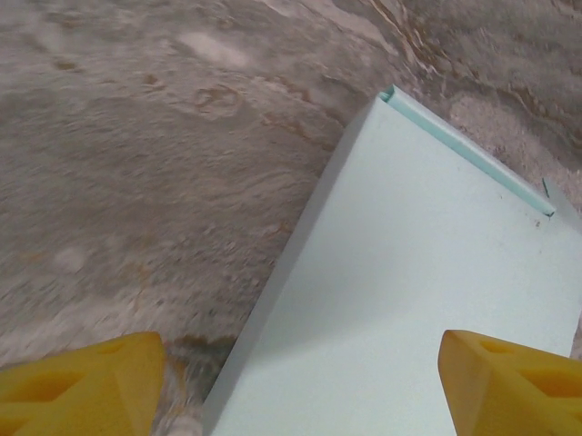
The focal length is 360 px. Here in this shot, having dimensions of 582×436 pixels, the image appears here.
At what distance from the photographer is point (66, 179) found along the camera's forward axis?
5.77 inches

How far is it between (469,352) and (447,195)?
0.088m

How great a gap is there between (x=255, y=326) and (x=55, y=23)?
0.153 metres

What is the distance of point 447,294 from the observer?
146 mm

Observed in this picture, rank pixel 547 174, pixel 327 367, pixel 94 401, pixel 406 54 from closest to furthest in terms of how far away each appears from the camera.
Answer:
pixel 94 401
pixel 327 367
pixel 406 54
pixel 547 174

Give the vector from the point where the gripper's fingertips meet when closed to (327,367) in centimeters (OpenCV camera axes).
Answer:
(1.0, 1.9, 3.5)

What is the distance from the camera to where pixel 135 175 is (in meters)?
0.154

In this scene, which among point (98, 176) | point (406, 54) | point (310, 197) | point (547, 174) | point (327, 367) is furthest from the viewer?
point (547, 174)

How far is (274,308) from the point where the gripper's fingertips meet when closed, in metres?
0.034

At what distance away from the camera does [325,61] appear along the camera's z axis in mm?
187

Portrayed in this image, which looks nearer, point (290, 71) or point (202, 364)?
point (202, 364)

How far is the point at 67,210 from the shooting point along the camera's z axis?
14.5cm

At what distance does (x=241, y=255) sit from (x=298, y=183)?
0.045m

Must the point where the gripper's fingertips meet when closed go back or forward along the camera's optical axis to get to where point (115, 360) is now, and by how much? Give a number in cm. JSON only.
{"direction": "back", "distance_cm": 2.0}

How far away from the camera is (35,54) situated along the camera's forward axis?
0.484 feet

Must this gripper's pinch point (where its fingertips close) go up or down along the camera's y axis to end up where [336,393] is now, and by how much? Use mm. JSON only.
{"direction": "down", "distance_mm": 28}

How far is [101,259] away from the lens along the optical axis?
147mm

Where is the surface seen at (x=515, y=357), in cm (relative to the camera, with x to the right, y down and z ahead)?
(4.5, 2.9, 7.3)

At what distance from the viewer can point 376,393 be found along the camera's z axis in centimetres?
13.3

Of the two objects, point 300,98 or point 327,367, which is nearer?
point 327,367

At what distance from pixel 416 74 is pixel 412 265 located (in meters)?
0.120

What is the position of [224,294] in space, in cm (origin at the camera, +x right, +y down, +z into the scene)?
(-3.2, 3.4, 16.0)

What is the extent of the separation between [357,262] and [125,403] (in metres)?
0.088

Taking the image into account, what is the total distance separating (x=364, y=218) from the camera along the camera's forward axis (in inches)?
5.46

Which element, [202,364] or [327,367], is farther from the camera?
[202,364]

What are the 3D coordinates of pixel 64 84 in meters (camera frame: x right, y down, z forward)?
(-0.098, -0.057, 0.150)

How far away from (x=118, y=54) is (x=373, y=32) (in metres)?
0.132
